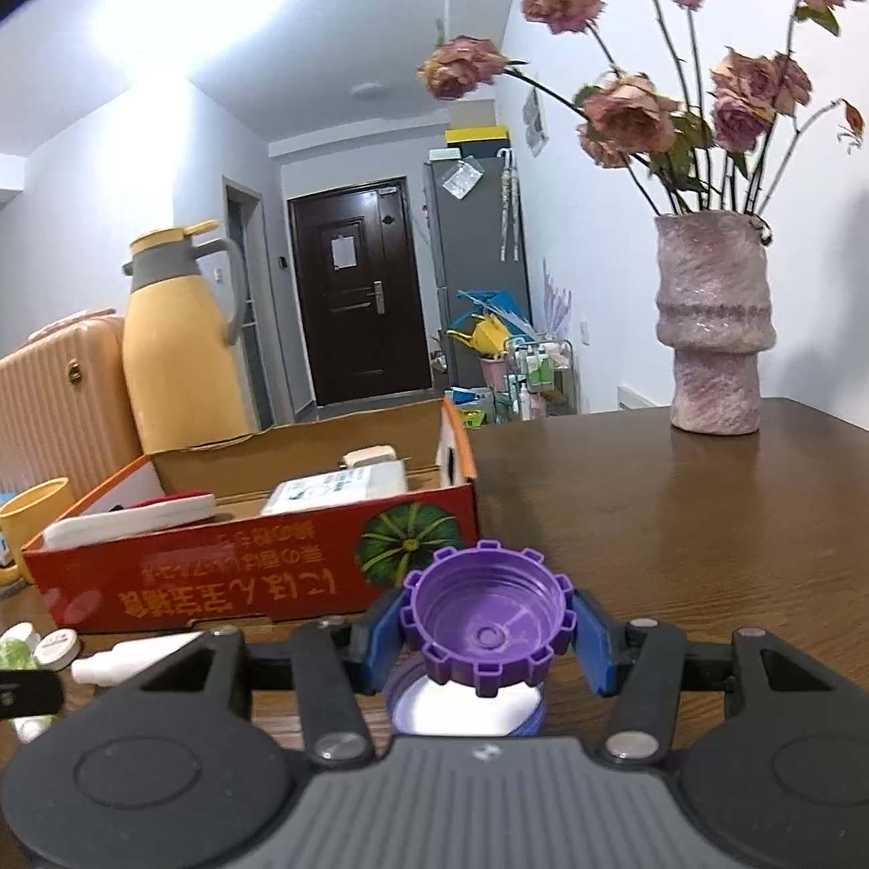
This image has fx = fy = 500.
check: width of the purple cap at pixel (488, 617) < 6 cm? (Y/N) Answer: Y.
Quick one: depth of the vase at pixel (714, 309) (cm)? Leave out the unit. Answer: 44.5
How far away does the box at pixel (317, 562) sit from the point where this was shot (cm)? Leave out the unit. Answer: 26.2
